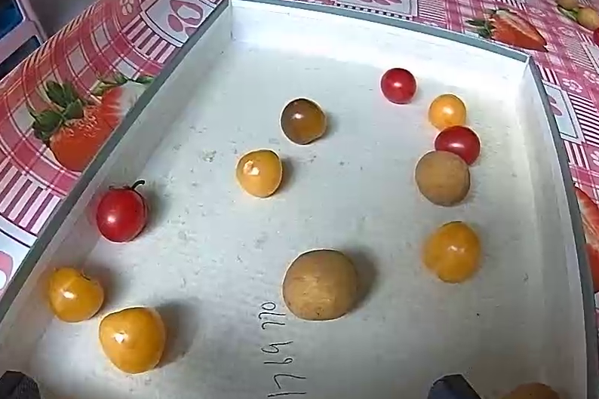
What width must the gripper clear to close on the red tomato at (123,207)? 2.2 cm.
